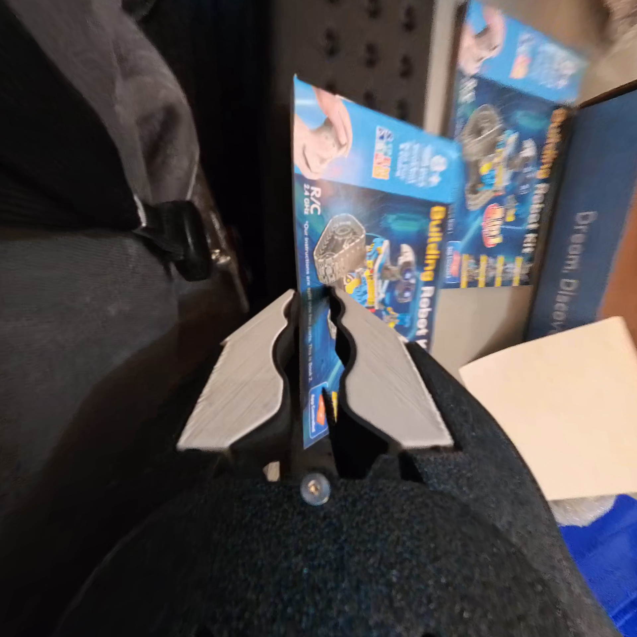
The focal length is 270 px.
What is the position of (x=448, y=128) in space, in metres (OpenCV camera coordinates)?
(0.093, -0.136, 0.191)

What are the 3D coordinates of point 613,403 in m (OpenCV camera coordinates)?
(0.259, 0.075, 0.235)

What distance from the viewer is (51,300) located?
78 millimetres

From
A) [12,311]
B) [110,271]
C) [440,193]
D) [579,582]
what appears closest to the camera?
[579,582]

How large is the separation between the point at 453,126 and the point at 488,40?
0.056m

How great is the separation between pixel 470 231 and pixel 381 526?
227 mm

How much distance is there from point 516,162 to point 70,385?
1.033ft

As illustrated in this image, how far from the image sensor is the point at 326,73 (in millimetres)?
139

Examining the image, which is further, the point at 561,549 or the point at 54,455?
the point at 54,455

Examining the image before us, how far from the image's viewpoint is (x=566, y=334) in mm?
235

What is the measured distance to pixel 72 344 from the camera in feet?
0.281

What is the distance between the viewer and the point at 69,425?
89 millimetres

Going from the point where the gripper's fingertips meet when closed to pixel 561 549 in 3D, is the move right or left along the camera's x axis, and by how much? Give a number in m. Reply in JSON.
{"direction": "right", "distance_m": 0.044}

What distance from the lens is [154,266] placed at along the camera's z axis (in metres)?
0.111

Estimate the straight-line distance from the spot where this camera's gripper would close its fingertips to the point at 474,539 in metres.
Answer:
0.122

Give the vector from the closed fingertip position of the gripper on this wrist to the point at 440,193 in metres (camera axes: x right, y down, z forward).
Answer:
(0.081, -0.067, 0.024)

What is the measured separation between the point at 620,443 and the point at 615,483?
0.139 feet

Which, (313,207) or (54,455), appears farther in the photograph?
(313,207)

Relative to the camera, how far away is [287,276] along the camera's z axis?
0.522 feet

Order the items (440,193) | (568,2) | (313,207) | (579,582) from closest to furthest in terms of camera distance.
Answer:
(579,582), (313,207), (440,193), (568,2)

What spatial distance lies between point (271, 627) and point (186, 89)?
288mm

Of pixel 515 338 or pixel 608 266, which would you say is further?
pixel 515 338

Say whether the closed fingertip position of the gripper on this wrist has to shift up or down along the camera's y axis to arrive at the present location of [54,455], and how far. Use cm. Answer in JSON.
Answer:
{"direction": "down", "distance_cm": 5.9}

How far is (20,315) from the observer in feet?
0.236

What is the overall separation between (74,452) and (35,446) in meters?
0.015

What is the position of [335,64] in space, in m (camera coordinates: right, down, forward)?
(0.009, -0.132, 0.139)

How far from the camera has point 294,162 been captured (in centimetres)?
12.4
